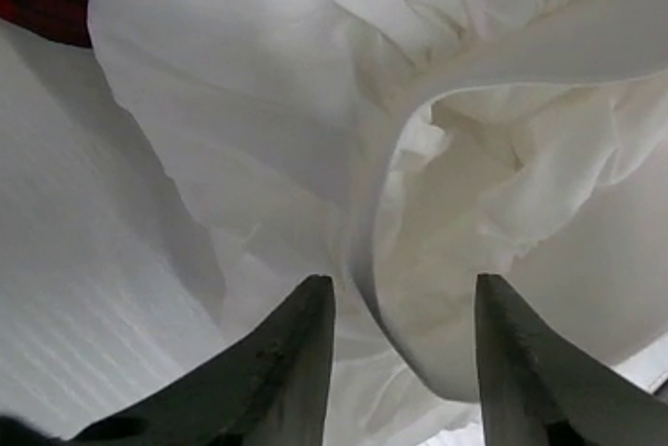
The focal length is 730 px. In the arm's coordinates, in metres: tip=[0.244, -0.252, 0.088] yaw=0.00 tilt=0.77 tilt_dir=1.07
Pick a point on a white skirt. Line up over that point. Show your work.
White skirt: at (368, 32)
Spot straight below the gripper: (373, 271)
Offset right in the picture ≈ -0.005 m
Offset up in the picture ≈ 0.051 m
Picture right, in the arm's axes = (cos(yaw), sin(yaw)) = (cos(0.00), sin(0.00)) = (1.000, 0.000)
Picture up, in the arm's axes = (-sin(yaw), cos(yaw)) = (0.000, 1.000)
Move = offset right × picture right + offset up × picture up = -0.005 × (1.000, 0.000) + 0.051 × (0.000, 1.000) = (-0.005, 0.051) m
Target = tip + move = (0.244, -0.252) + (-0.005, 0.051) = (0.239, -0.201) m
Distance to move = √((-0.005)² + 0.051²) = 0.051 m
Lined up before moving (within 0.02 m)? 0.051 ≥ 0.02, so no
